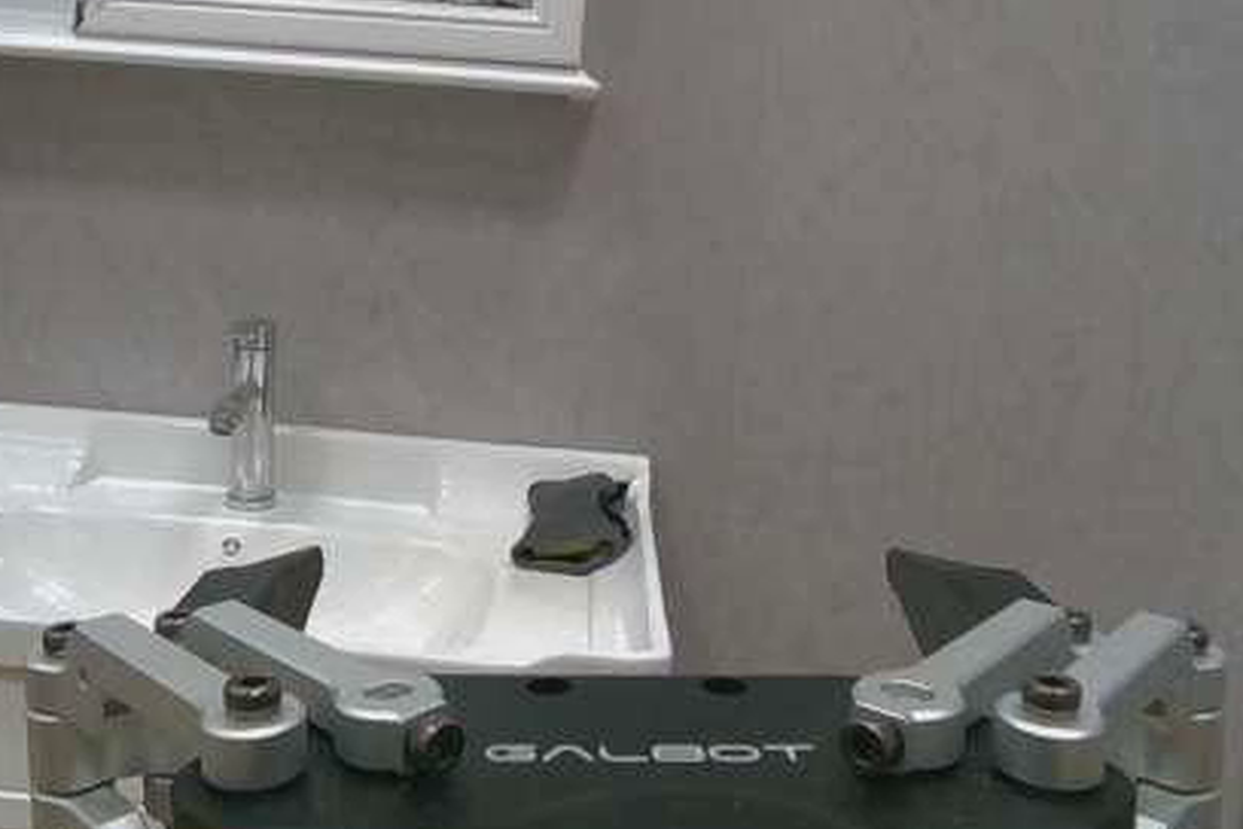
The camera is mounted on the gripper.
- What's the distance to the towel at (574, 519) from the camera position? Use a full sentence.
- The depth of the towel at (574, 519) is 110.0 cm.
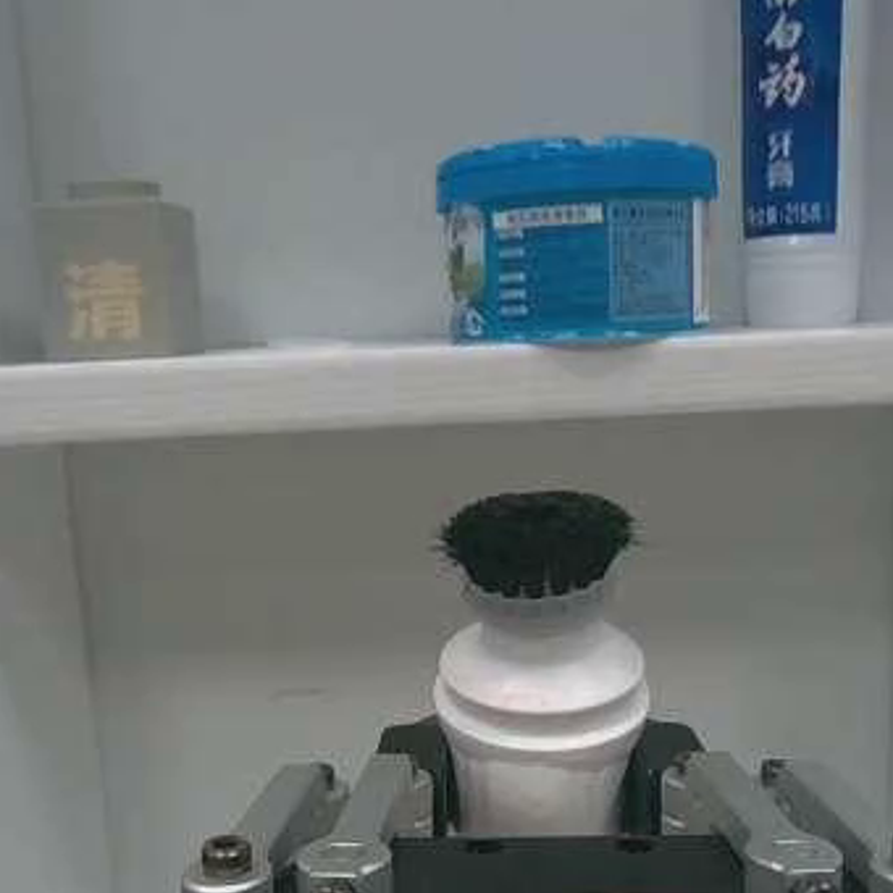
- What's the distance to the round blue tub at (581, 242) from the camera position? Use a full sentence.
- The depth of the round blue tub at (581, 242) is 22.8 cm.
